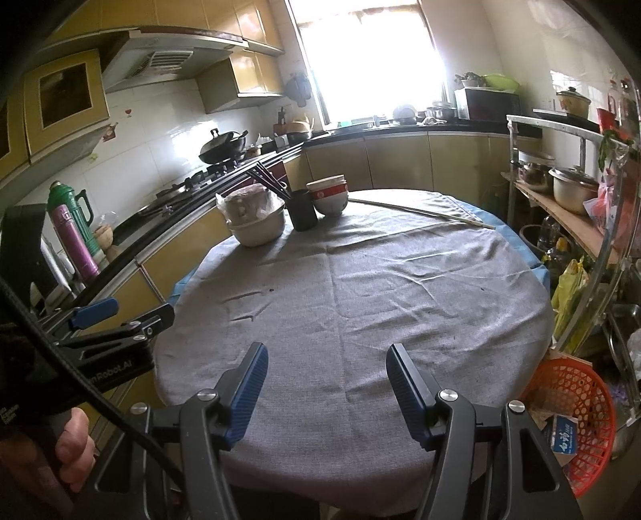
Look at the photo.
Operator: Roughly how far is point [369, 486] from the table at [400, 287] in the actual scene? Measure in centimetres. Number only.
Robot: 30.8
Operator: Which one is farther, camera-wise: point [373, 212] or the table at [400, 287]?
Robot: point [373, 212]
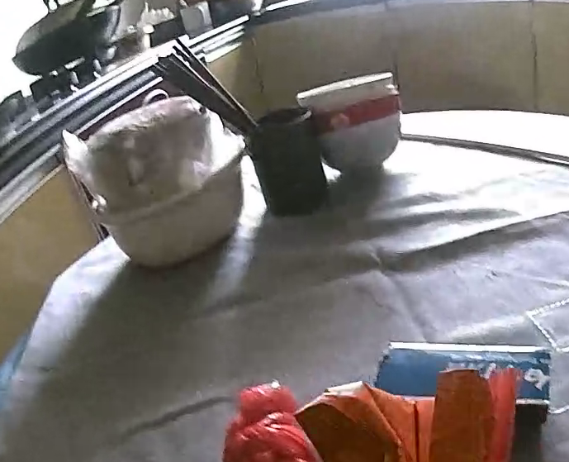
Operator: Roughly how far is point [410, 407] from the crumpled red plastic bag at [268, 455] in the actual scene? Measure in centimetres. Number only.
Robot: 16.8
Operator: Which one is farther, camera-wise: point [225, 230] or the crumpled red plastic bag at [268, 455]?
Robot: point [225, 230]
